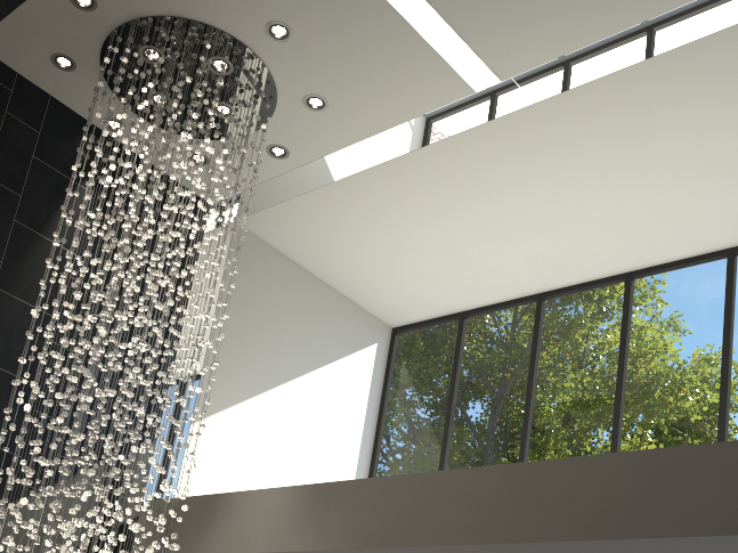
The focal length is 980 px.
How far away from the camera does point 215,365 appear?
6.69 meters

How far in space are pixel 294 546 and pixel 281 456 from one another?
7.30 ft

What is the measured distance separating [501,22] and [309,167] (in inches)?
85.2

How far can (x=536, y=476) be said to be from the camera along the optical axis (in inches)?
224

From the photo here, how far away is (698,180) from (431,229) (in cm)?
217

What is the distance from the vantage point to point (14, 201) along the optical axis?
7.37 metres

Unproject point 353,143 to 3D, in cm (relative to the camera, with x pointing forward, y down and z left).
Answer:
(787, -98, 13)

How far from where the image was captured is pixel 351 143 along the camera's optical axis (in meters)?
7.87

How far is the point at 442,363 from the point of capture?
9866 millimetres

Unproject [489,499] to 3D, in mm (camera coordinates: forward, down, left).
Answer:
(5818, 1328, -730)

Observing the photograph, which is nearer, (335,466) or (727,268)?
(727,268)

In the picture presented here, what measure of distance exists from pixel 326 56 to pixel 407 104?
70 cm

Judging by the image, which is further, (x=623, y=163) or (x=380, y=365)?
(x=380, y=365)

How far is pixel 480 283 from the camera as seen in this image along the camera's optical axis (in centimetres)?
945

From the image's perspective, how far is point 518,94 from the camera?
23.5 ft

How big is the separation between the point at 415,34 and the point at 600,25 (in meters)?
1.14

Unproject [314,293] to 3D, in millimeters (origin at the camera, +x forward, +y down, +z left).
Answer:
(9703, 176, 533)

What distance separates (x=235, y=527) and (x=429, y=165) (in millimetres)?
3163

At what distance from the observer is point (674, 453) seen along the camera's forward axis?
522cm

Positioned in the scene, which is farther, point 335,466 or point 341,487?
point 335,466

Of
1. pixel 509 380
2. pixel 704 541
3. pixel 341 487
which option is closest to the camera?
pixel 704 541

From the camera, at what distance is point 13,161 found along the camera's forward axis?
7447 millimetres

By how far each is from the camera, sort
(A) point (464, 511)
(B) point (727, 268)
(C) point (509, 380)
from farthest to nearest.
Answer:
(C) point (509, 380) → (B) point (727, 268) → (A) point (464, 511)
